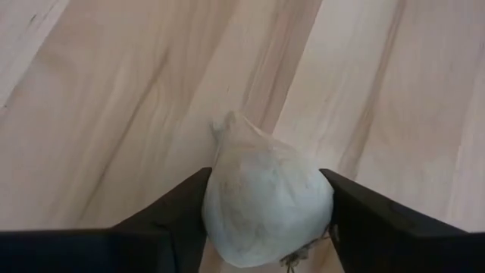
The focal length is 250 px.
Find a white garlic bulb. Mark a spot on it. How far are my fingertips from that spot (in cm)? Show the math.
Where the fingertips would meet: at (268, 179), depth: about 10.9 cm
White garlic bulb: at (264, 198), depth: about 7.9 cm
Forward = object depth - fingertip depth = 7.9 - 10.9 = -3.0 cm
Right of the fingertips: about -0.4 cm
Down from the fingertips: about 0.1 cm
Total distance = sqrt(forward^2 + right^2 + down^2) = sqrt((-3.0)^2 + (-0.4)^2 + 0.1^2) = 3.0 cm
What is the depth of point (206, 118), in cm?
12.9
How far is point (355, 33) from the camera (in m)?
0.141
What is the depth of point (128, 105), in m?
0.130
